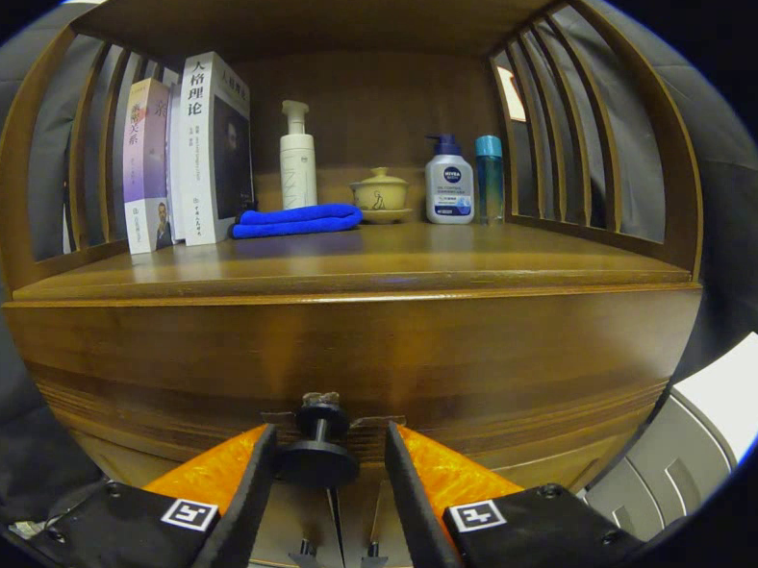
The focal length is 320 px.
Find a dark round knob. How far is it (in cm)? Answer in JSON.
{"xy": [317, 447], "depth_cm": 11.9}
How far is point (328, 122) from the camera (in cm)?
40.3
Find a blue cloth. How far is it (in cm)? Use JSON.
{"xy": [296, 220], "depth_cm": 30.8}
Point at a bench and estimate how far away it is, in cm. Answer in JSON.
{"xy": [351, 270], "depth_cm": 14.2}
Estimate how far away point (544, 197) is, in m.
0.324
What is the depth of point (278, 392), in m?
0.150
